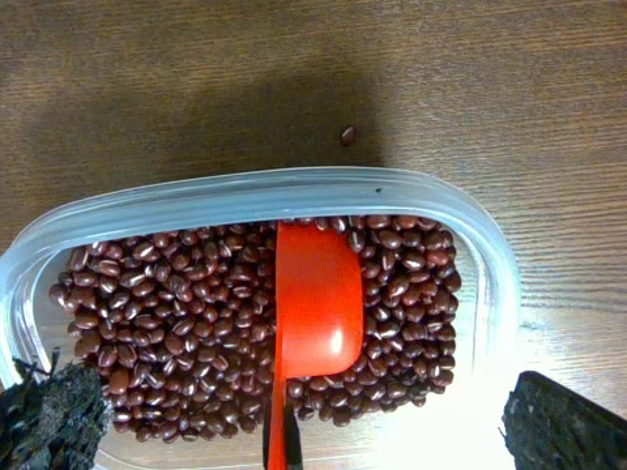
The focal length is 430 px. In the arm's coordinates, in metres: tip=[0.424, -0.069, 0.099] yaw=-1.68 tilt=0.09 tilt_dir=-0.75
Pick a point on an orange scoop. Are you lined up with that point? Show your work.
Orange scoop: pixel (319, 272)
Spot straight below the gripper: (304, 295)
Offset right in the image ≈ 0.004 m
Offset up in the image ≈ 0.006 m
Image right, in the arm's axes = (cos(yaw), sin(yaw)) = (cos(-1.68), sin(-1.68)) = (-0.109, -0.994)
Image up, in the arm's axes = (-sin(yaw), cos(yaw)) = (0.994, -0.109)
Move = offset right * image right + offset up * image up = 0.004 * (-0.109, -0.994) + 0.006 * (0.994, -0.109) = (0.006, -0.005) m
Target = tip + move = (0.424, -0.069) + (0.006, -0.005) = (0.430, -0.074) m
Distance to move = sqrt(0.006^2 + (-0.005)^2) = 0.008 m
Lined up (within 0.02 m)? 0.008 < 0.02, so yes
